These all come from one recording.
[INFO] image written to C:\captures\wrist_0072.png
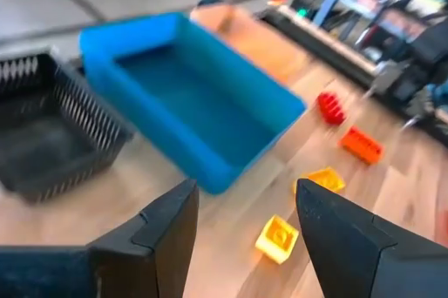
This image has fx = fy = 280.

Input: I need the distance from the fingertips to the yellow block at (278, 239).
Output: I'd put it at 0.201 m.
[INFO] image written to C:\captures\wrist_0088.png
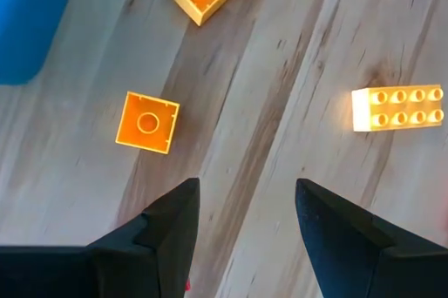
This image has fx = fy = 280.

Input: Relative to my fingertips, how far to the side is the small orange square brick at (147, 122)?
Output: Around 0.060 m to the left.
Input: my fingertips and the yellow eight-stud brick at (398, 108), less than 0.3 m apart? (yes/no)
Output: yes
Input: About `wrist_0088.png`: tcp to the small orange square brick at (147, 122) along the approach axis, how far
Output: Looks like 0.073 m.
